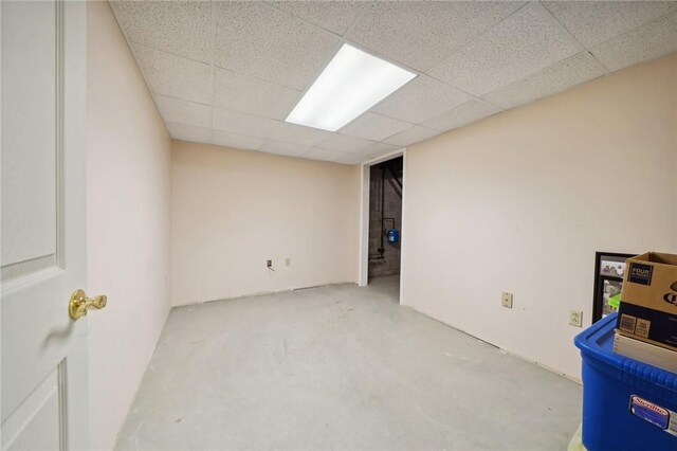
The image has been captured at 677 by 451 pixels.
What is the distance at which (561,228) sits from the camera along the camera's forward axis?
191 centimetres

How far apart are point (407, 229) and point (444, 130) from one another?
4.28 feet

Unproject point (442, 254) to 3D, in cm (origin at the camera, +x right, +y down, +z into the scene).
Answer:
(124, 35, 288)

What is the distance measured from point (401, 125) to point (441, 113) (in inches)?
16.4

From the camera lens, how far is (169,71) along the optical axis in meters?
1.68

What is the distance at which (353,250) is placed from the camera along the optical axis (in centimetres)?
459

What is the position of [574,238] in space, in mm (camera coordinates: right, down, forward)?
(1810, 101, 1842)

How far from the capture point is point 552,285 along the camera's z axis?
6.43 ft

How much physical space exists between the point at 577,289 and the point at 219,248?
12.8ft

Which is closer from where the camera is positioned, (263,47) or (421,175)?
(263,47)

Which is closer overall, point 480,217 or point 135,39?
point 135,39

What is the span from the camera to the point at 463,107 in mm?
2166

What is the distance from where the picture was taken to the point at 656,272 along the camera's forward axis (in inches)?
29.2

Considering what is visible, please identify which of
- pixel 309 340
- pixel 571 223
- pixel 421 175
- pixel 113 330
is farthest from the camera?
pixel 421 175

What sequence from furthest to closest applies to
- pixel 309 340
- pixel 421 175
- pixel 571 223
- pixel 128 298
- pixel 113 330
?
pixel 421 175 > pixel 309 340 > pixel 571 223 > pixel 128 298 > pixel 113 330

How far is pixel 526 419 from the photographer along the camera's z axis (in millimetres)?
1470

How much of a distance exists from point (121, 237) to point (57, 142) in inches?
36.9

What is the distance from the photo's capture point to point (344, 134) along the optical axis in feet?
9.52

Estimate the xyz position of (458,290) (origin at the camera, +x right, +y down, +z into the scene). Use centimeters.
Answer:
(134, 73, 269)

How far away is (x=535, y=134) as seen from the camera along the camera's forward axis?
6.73 feet

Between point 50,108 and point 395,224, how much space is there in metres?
5.26

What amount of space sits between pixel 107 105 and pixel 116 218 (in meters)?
0.56

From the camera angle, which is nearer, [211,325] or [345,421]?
[345,421]
